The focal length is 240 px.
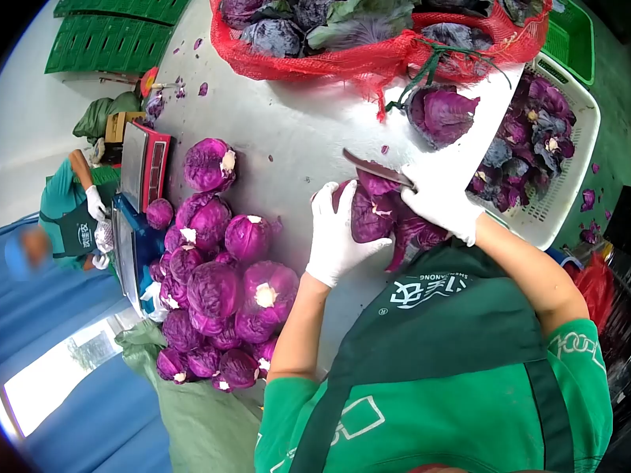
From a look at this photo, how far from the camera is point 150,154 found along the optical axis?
0.577 metres

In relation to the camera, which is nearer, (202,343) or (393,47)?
(393,47)

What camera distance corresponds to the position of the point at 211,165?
0.459 metres

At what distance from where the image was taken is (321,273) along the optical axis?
0.347 meters

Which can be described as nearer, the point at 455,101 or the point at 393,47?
the point at 393,47

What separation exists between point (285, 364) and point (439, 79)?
1.776ft

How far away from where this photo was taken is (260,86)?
459 mm

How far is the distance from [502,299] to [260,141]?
1.733ft

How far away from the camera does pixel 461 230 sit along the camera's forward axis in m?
0.276

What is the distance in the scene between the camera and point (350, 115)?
0.416 m

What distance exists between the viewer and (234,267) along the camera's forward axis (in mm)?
538

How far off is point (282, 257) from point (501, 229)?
1.459ft

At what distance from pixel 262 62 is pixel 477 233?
409 mm

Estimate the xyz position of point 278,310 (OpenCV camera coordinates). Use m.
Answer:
(-0.075, 0.148, 0.467)

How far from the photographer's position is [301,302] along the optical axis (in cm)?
35.0

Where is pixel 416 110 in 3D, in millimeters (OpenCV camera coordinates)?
(162, -210, 336)

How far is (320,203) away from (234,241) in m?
0.223

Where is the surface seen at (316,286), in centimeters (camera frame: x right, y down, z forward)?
(0.2, 7.2, 34.3)

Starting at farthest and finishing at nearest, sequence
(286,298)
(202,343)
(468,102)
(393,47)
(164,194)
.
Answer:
(164,194) → (202,343) → (286,298) → (468,102) → (393,47)

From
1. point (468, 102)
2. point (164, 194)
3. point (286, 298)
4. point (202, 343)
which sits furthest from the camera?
point (164, 194)

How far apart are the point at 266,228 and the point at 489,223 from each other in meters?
0.423

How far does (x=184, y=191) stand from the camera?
2.204 ft

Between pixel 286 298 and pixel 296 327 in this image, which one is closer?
pixel 296 327
